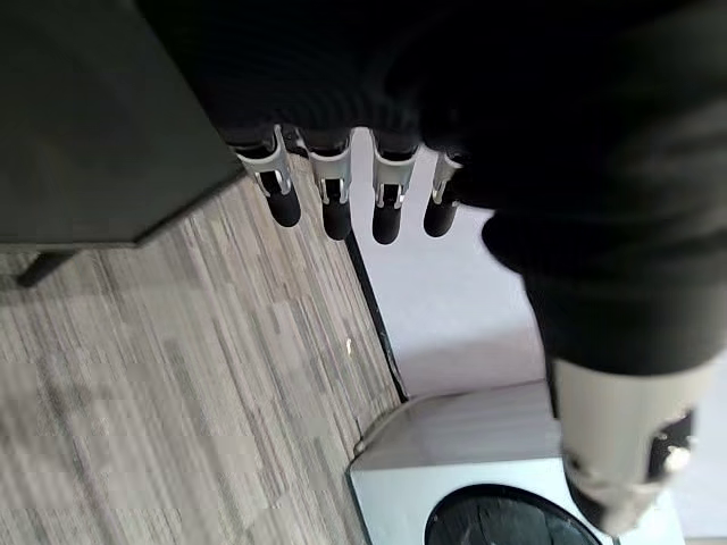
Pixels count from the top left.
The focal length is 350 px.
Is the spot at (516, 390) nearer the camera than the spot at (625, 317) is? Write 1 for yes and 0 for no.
0
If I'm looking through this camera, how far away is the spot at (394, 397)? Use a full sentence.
Relative to the camera, the spot at (394, 397) sits at a depth of 142.3 cm.
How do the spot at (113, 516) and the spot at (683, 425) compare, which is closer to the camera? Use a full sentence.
From the camera's viewpoint, the closer of the spot at (113, 516) and the spot at (683, 425) is the spot at (683, 425).
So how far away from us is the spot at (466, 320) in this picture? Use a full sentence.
The image puts the spot at (466, 320) at a depth of 132.8 cm.
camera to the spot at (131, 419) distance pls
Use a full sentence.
The z-distance from the camera to the spot at (131, 419) is 61.7 cm.
